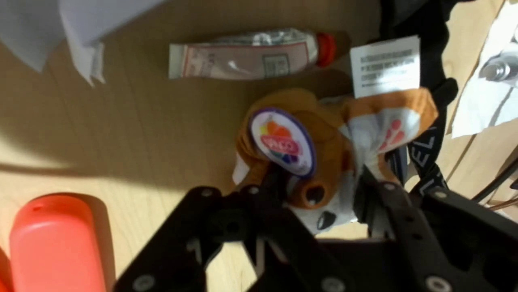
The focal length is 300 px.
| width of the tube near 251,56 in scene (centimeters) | 2.1 |
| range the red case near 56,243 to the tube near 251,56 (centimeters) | 12.7 |
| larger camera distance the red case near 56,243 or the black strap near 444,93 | black strap |
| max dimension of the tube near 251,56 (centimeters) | 8.1 |
